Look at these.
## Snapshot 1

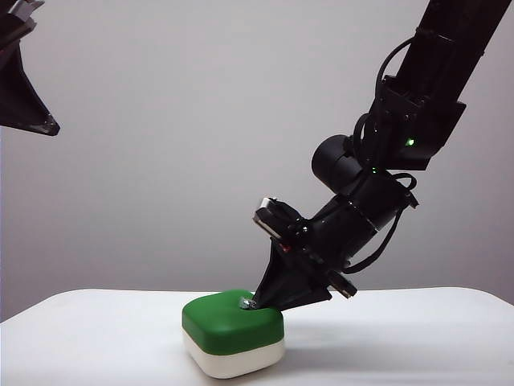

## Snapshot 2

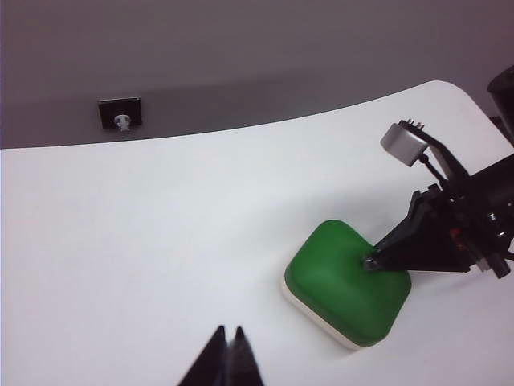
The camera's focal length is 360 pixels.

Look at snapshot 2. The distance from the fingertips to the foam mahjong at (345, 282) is 243 mm.
